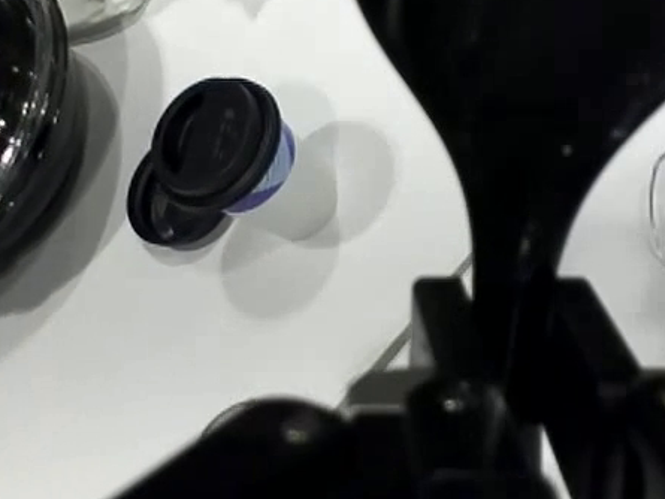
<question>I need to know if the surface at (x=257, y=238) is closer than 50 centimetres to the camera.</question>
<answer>No.</answer>
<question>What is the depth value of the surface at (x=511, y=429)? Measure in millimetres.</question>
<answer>About 125 millimetres.</answer>
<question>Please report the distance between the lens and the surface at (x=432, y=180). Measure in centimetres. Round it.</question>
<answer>About 64 centimetres.</answer>
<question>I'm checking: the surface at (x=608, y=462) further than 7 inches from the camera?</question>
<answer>No.</answer>
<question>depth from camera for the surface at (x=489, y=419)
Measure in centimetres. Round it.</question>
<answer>About 13 centimetres.</answer>
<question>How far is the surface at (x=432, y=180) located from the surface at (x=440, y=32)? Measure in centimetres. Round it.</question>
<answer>About 49 centimetres.</answer>
